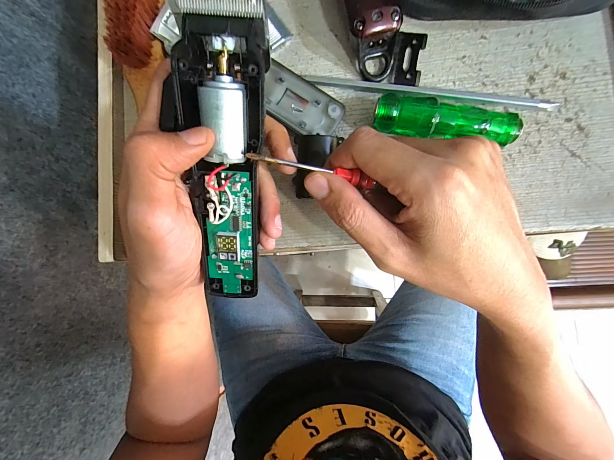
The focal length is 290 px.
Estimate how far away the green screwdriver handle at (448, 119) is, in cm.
19.5
